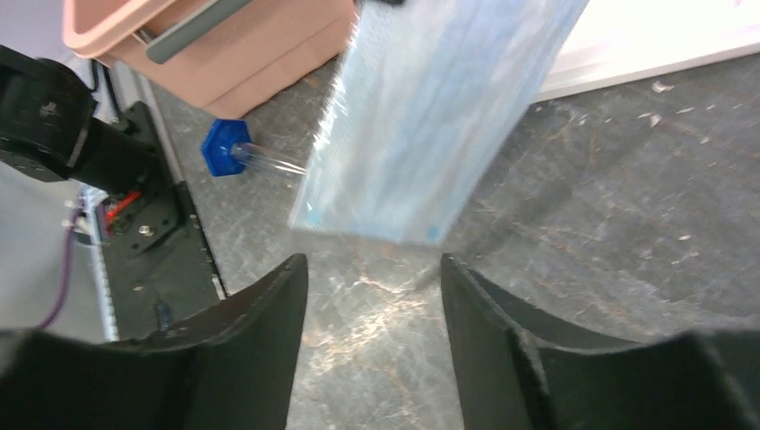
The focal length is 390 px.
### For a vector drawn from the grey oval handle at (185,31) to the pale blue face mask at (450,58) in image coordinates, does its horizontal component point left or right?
Right.

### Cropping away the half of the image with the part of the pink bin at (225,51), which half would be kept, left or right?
Right.

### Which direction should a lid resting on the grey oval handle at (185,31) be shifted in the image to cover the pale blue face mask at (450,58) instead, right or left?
Right.

